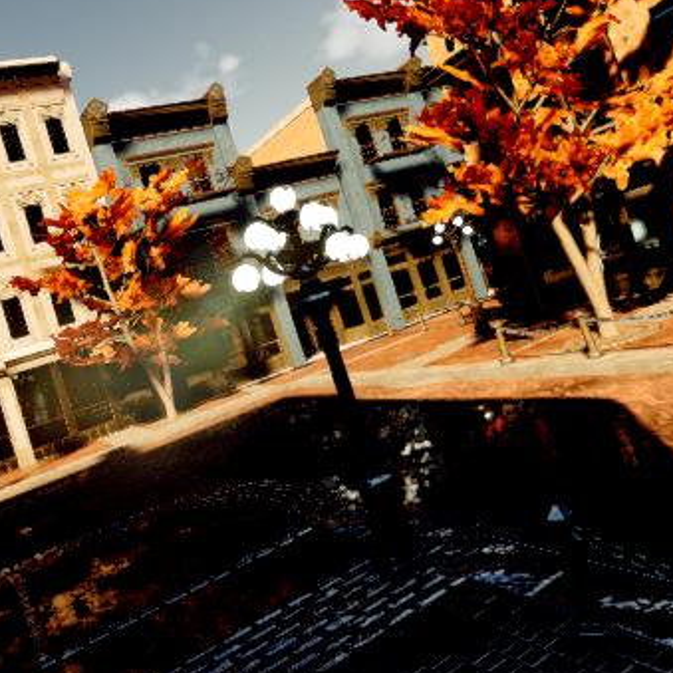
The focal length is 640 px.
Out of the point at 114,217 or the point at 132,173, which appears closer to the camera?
the point at 114,217

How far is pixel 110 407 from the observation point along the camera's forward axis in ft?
70.9

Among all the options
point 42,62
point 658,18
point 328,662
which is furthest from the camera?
point 42,62

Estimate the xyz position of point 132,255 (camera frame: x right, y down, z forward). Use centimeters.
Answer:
(-630, -250, 1855)

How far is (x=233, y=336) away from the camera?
941 inches

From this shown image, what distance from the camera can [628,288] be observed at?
701 inches

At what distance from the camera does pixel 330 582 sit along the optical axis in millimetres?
6265

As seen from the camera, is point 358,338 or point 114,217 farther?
point 358,338

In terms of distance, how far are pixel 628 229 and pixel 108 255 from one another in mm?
14902

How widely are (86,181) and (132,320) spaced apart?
5.85m

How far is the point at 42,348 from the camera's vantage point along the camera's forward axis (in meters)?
20.1

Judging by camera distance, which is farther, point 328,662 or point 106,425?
point 106,425

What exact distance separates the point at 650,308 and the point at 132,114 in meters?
17.4

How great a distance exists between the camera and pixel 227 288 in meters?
23.6

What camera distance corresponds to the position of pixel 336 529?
24.8 feet

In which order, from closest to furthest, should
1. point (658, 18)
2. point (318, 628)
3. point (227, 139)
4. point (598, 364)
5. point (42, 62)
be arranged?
1. point (318, 628)
2. point (598, 364)
3. point (658, 18)
4. point (42, 62)
5. point (227, 139)

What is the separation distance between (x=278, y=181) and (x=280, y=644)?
876 inches

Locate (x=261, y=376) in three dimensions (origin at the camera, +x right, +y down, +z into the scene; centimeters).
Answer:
(-301, 146, 2422)

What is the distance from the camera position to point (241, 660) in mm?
5315

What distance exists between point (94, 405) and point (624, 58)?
18431 mm

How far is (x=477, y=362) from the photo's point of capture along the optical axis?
1525 cm

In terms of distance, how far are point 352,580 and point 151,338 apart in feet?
55.1

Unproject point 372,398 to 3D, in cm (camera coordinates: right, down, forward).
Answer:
(72, 139, 1532)
